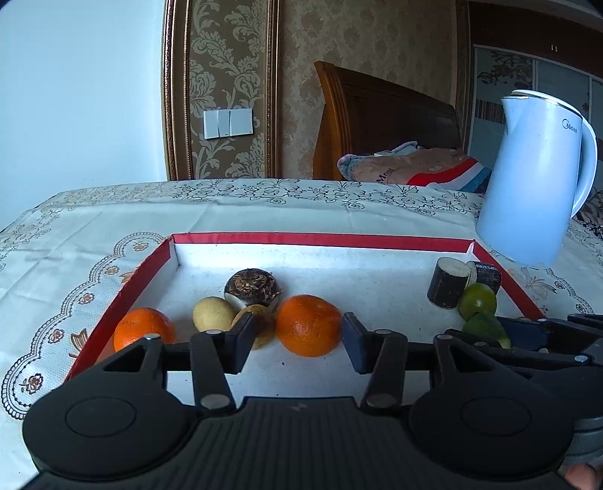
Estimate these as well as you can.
Do you think the tall white electric kettle at pixel (535, 181) or the round orange mandarin at pixel (308, 325) is closer to the camera? -> the round orange mandarin
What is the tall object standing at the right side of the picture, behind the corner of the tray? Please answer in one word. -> Kettle
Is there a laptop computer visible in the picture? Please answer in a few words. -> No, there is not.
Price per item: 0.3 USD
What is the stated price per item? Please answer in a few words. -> 0.3 USD
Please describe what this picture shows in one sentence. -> A black robotic gripper is positioned before a shallow white tray with a red rim, which holds orange fruits and other small round items on a patterned tablecloth, with an electric kettle and a wooden headboard beyond.
